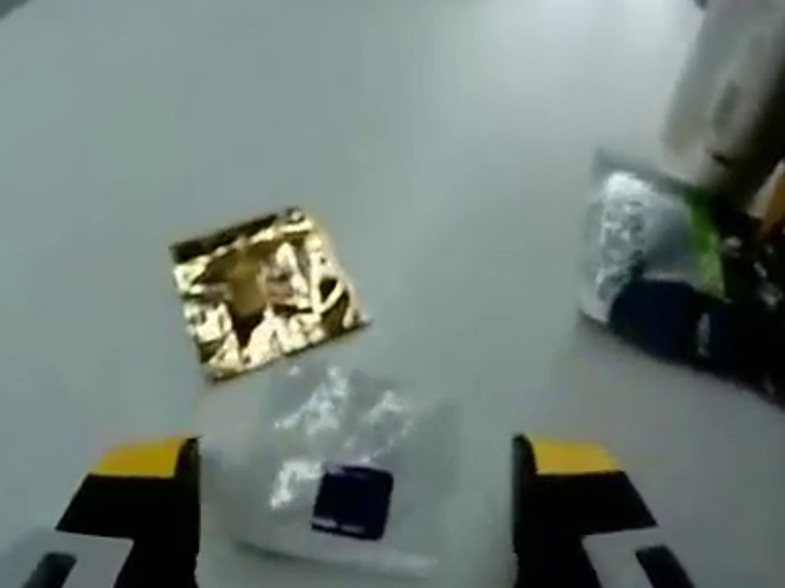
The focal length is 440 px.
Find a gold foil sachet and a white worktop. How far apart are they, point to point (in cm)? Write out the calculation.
Gold foil sachet: at (259, 294), depth ≈ 16.2 cm
White worktop: at (259, 99), depth ≈ 24.5 cm
Gap across the image ≈ 10.9 cm
Depth gap = 24.5 - 16.2 = 8.3 cm
Total distance = √(gap across the image² + depth gap²) = √(10.9² + 8.3²) = 13.7 cm
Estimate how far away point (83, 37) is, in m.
0.365
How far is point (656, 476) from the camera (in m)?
0.107
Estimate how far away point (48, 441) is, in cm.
12.4
